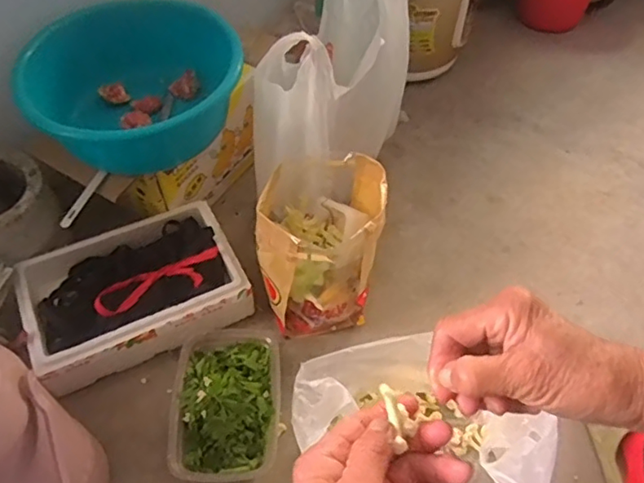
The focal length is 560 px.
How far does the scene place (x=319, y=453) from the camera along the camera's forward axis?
318 mm

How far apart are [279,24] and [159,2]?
42.5 cm

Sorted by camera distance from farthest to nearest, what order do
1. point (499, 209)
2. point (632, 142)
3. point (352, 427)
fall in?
point (632, 142)
point (499, 209)
point (352, 427)

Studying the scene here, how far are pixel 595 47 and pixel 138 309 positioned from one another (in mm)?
1218

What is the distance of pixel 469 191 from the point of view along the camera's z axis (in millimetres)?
1056

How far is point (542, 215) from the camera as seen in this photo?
1.028m

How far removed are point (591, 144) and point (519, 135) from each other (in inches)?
5.77

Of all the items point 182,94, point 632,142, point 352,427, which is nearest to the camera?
point 352,427

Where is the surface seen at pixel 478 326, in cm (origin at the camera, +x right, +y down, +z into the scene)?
(9.2, 5.0, 33.2)

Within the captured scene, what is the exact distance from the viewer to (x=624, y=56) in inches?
53.48

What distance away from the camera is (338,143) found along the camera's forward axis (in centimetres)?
100.4

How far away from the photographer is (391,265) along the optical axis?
0.946m

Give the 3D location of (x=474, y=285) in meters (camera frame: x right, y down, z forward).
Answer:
(0.252, 0.072, 0.932)

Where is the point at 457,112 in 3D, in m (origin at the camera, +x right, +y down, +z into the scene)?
(0.291, -0.275, 1.203)

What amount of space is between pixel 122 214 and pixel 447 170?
0.600 meters

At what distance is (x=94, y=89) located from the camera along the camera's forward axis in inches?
34.90

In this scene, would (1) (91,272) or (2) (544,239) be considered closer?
(1) (91,272)

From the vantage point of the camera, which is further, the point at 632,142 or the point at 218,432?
the point at 632,142

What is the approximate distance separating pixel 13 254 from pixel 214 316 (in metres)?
0.312

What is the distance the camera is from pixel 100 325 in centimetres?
81.8

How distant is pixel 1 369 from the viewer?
0.498 metres

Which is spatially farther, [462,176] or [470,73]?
[470,73]

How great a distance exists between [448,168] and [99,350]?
0.692 m
